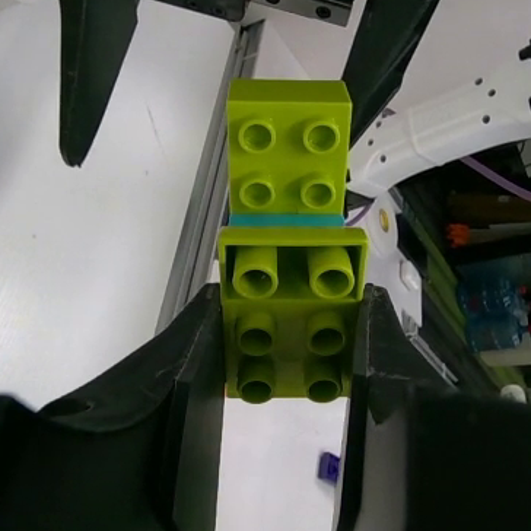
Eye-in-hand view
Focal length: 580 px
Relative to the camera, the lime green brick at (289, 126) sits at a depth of 12.3 cm.
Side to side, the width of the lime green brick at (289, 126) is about 2.6 cm.
